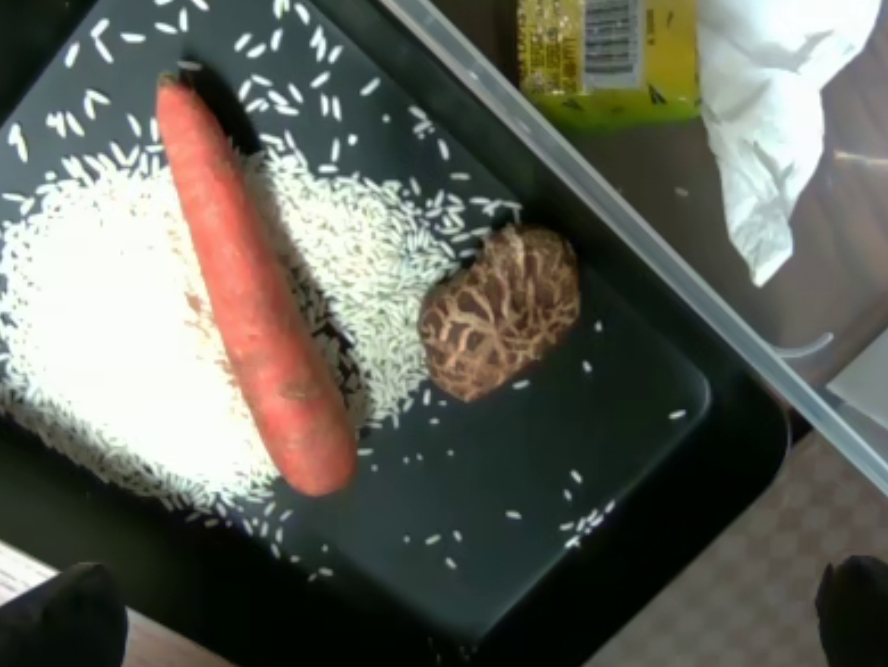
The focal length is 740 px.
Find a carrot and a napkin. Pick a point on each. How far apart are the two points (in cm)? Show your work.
Carrot: at (253, 290), depth ≈ 22.0 cm
Napkin: at (777, 42), depth ≈ 22.5 cm
Offset in the image plane ≈ 17.6 cm
Depth offset = 22.5 − 22.0 = 0.5 cm
Total distance = √(offset in the image plane² + depth offset²) = √(17.6² + 0.5²) = 17.6 cm
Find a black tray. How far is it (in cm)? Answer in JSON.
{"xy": [654, 495], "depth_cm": 29.7}
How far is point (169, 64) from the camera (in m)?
0.22
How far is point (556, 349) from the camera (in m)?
0.27
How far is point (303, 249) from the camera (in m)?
0.24
